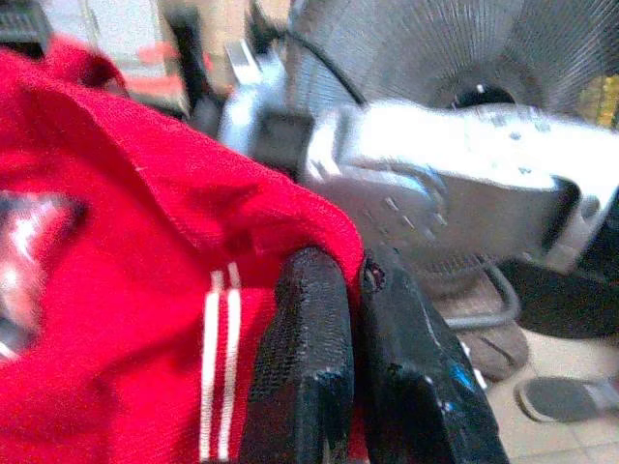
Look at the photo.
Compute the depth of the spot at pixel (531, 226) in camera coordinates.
Approximately 0.151 metres.
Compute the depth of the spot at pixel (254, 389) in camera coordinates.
Approximately 0.065 metres.
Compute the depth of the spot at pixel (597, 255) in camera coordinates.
Approximately 0.157 metres.
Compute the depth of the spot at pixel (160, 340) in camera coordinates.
Approximately 0.115 metres.
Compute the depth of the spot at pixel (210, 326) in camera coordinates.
Approximately 0.109 metres.
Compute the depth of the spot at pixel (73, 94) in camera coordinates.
Approximately 0.109 metres.
